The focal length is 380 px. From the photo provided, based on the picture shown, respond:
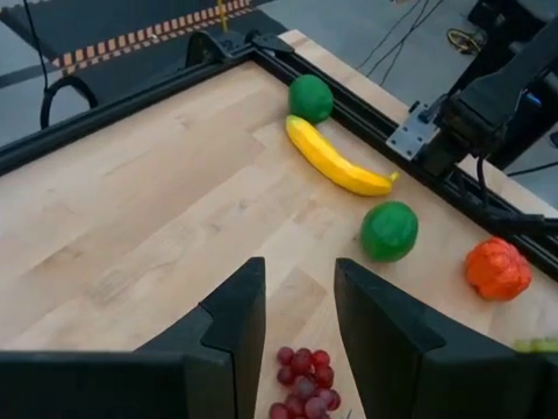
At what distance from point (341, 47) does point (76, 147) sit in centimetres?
244.5

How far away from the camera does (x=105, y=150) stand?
452 millimetres

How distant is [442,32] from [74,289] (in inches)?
144.72

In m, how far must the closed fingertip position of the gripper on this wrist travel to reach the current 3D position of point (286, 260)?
0.336

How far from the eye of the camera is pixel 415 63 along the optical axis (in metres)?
2.766

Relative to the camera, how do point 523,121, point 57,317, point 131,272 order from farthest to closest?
point 523,121 → point 131,272 → point 57,317

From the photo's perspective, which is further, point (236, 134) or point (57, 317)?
point (236, 134)

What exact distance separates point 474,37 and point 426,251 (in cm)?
366.7

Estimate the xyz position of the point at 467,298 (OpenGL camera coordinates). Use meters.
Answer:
(0.246, -0.116, -0.498)

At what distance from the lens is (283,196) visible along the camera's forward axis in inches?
19.73

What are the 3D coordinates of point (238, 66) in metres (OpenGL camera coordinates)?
(-0.070, 0.244, -0.645)

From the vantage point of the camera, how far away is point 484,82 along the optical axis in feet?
1.692

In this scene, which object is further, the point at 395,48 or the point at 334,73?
the point at 395,48

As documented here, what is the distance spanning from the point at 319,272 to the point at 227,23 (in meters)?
2.216

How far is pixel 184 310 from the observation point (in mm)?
370

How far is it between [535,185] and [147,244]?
2568 mm

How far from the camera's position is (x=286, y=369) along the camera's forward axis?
35.3cm

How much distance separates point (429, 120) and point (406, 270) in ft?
1.041

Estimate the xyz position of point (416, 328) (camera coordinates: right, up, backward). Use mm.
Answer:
(24, -21, -66)

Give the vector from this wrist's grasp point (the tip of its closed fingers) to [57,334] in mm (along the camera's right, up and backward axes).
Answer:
(-200, -90, -210)

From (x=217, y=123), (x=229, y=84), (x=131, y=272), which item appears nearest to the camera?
(x=131, y=272)

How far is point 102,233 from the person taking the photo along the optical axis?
1.274 ft

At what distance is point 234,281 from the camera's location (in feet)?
0.289

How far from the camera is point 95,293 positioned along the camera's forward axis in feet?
1.149

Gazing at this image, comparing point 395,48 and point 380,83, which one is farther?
point 395,48

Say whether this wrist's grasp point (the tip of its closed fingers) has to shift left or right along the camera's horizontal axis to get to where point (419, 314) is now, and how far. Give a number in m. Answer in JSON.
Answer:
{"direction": "right", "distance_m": 0.020}

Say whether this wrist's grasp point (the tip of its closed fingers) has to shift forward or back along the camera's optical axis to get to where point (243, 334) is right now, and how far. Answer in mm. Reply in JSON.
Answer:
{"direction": "back", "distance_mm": 43}
